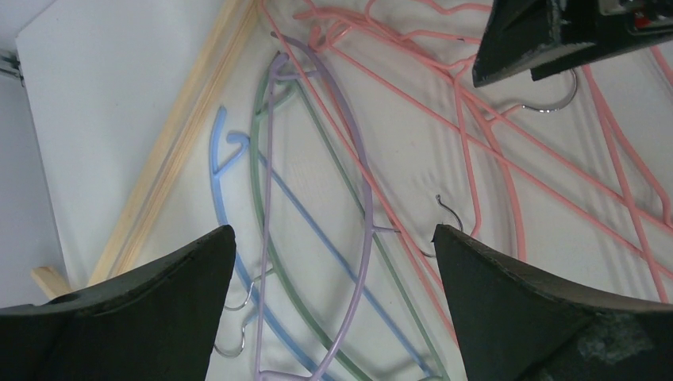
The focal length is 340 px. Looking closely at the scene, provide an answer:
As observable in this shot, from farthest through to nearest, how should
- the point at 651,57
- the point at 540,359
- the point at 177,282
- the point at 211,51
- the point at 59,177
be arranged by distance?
the point at 59,177, the point at 211,51, the point at 651,57, the point at 177,282, the point at 540,359

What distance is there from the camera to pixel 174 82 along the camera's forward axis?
1.463 ft

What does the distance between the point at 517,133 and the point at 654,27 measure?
18.1 cm

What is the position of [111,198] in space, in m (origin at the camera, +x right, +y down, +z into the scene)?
(-0.322, 0.010, 0.480)

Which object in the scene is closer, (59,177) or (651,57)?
(651,57)

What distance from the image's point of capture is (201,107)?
0.41m

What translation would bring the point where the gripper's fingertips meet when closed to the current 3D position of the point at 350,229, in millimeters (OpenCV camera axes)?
(14, 21, 204)

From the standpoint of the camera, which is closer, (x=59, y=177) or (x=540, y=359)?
(x=540, y=359)

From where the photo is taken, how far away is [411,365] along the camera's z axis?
0.33 meters

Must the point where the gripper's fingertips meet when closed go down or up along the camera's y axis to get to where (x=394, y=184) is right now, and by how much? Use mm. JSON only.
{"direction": "up", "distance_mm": 25}

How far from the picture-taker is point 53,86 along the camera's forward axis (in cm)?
53.4

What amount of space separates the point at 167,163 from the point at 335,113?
0.698ft

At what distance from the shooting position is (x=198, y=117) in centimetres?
41.0

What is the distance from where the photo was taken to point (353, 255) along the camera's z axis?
13.82 inches

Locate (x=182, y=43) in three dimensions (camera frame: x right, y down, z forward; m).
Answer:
(-0.203, -0.195, 0.443)

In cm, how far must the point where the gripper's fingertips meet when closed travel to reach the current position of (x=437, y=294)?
21.1

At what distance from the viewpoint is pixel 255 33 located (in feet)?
1.32

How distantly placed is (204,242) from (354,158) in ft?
0.81

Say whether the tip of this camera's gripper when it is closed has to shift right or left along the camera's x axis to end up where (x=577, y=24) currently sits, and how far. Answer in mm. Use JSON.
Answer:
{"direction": "right", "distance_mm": 97}

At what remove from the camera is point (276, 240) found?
0.38 meters

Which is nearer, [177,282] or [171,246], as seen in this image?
[177,282]

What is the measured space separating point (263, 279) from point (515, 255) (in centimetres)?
25.9

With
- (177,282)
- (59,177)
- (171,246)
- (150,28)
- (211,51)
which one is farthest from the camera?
(59,177)

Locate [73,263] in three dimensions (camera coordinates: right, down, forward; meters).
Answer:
(-0.396, 0.106, 0.504)

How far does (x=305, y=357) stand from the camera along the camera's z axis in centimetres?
36.4

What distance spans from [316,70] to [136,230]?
29.6 centimetres

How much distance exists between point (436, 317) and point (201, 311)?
261 mm
